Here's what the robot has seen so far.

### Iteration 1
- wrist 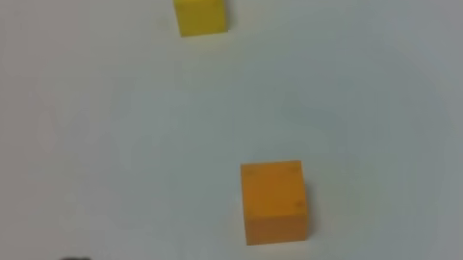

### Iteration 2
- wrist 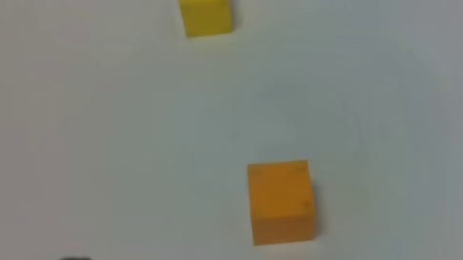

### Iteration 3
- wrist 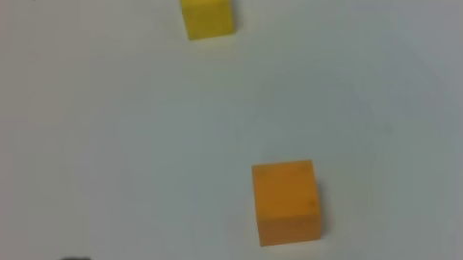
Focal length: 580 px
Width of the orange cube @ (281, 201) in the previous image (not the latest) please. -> 4 cm
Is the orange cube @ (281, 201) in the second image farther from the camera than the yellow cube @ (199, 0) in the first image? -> no
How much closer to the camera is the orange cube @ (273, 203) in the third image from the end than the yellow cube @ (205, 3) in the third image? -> 11 cm
